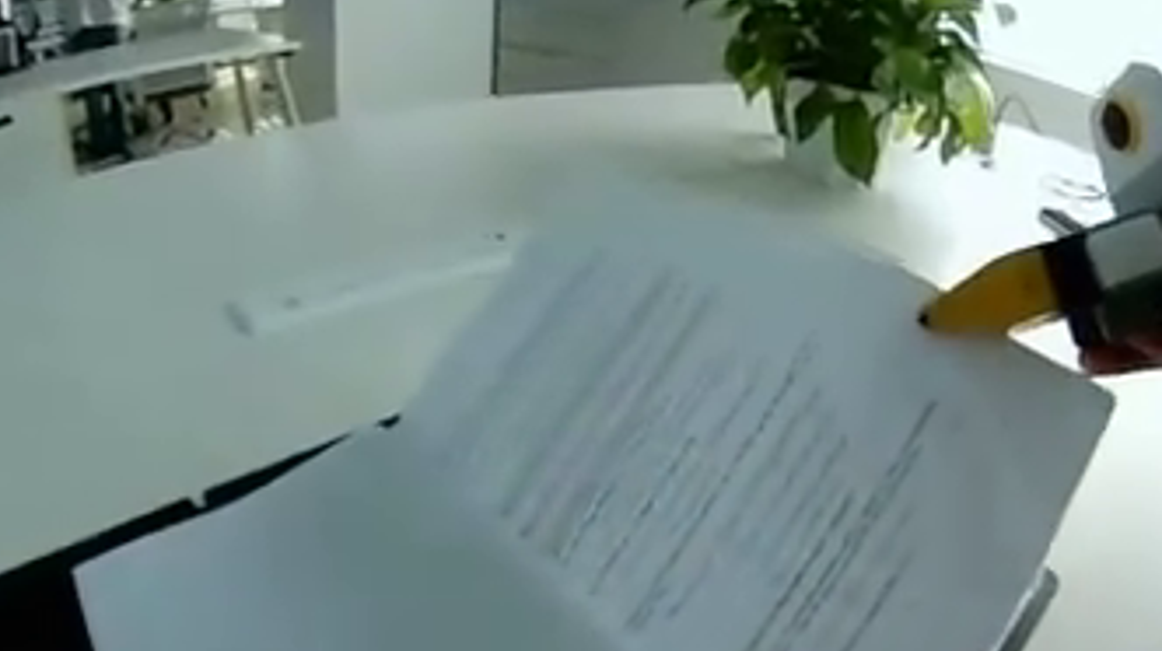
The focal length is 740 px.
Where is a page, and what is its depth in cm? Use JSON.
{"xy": [799, 498], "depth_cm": 25.9}
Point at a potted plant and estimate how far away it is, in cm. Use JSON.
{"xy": [855, 40], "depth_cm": 76.0}
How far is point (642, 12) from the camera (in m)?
3.052
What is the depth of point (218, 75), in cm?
349.8
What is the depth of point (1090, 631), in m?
0.289
